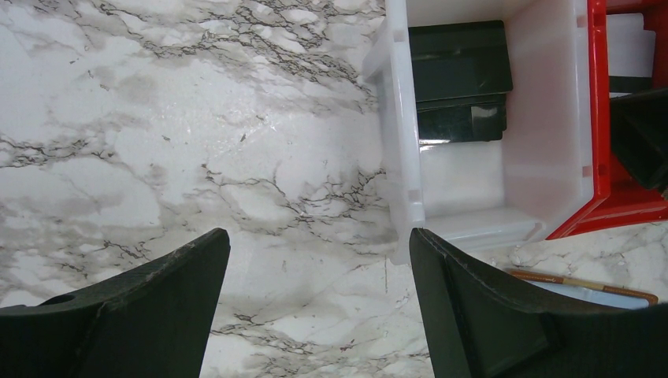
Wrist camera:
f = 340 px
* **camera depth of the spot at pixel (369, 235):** 27.6 centimeters
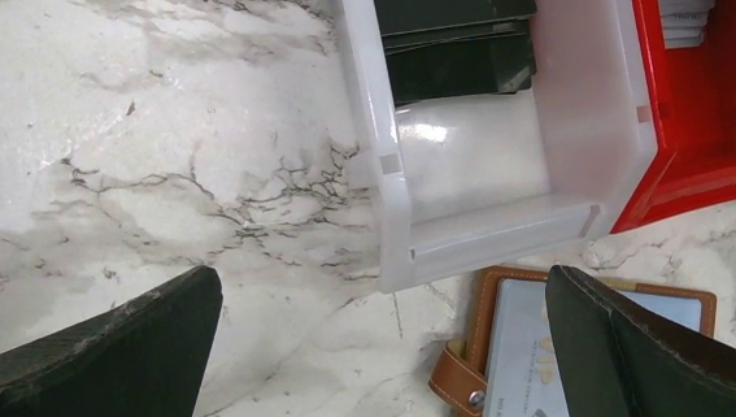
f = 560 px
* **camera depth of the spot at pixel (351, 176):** 28.2 centimeters
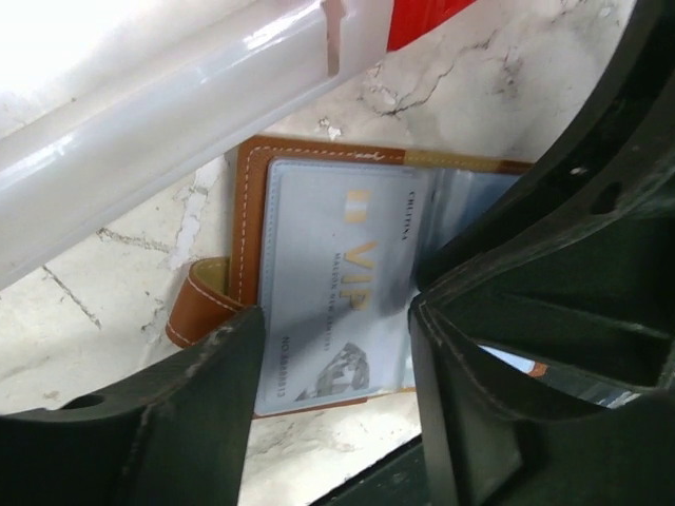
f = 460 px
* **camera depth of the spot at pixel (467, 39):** 16.0 centimeters
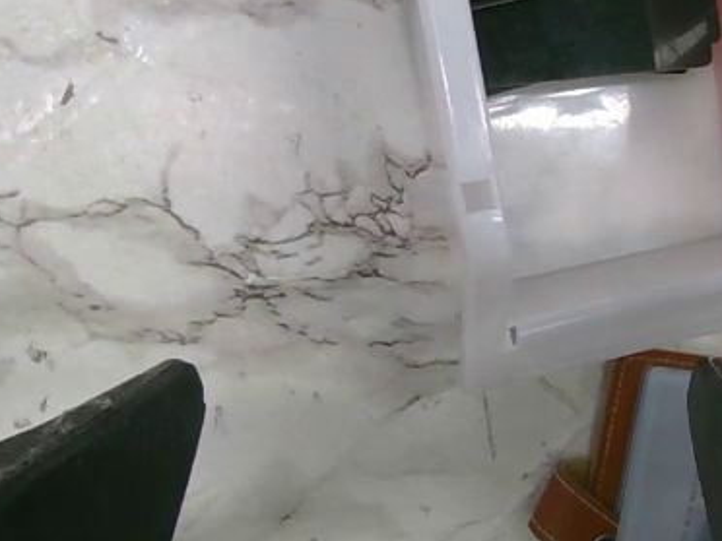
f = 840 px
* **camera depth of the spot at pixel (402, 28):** 25.9 centimeters
